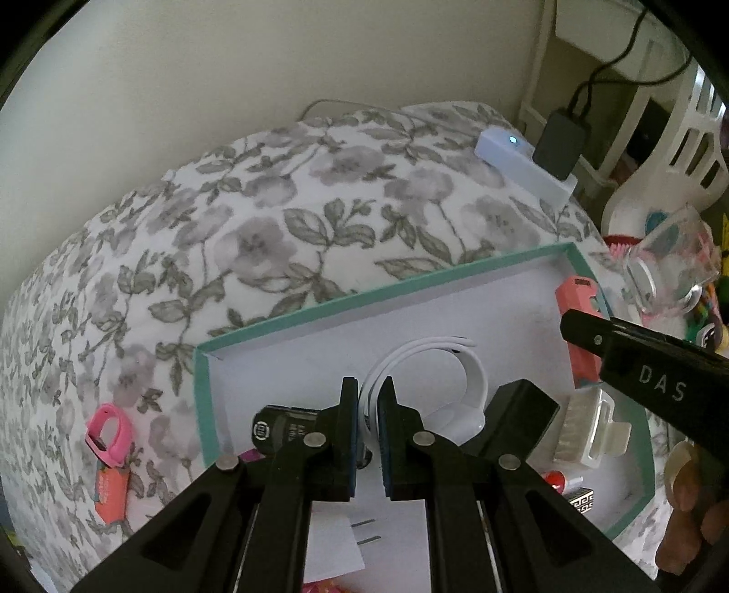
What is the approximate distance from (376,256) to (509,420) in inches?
5.79

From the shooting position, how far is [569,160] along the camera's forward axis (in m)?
0.178

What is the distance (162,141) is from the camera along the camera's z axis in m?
0.273

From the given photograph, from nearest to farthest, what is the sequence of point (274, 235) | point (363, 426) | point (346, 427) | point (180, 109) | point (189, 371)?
point (346, 427) → point (363, 426) → point (189, 371) → point (274, 235) → point (180, 109)

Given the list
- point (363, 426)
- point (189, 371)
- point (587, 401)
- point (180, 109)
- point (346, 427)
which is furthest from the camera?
point (180, 109)

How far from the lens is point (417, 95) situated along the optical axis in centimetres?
32.2

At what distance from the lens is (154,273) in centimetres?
22.0

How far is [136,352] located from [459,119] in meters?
0.452

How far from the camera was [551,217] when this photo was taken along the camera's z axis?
221mm

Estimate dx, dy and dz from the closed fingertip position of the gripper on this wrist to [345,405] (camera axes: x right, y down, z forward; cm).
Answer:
(-0.6, -0.2, -3.4)

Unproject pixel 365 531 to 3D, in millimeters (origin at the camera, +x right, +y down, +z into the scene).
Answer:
(1, 133, 133)

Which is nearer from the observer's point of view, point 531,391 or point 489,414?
point 531,391

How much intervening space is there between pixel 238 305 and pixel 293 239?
0.069 metres

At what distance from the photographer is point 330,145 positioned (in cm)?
27.0

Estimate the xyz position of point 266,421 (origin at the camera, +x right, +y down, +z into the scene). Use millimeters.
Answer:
(-56, 62, 147)

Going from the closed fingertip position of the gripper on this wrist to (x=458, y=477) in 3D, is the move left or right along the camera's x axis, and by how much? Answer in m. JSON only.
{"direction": "right", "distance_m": 0.025}

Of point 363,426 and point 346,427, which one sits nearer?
point 346,427

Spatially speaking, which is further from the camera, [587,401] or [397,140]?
[397,140]

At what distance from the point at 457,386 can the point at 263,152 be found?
31.6cm

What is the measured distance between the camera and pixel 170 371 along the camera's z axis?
18.2cm

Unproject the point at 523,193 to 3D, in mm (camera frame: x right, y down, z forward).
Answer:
(163, -122, 233)

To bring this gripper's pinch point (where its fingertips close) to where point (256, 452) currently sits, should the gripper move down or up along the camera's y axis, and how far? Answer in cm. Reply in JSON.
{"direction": "down", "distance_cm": 5.1}

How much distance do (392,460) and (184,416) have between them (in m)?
0.175

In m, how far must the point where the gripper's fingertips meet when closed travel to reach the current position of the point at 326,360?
0.052

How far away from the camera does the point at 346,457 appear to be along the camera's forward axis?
2.92 inches

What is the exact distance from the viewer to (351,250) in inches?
8.36

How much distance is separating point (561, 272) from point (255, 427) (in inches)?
10.00
